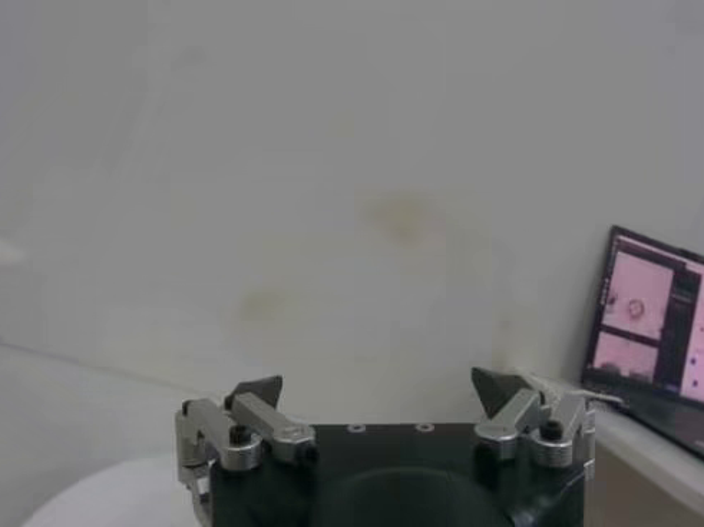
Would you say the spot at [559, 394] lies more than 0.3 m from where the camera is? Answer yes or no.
yes

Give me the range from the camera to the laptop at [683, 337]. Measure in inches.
29.5 in

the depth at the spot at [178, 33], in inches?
25.6 in

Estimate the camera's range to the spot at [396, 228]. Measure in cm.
69.3 cm

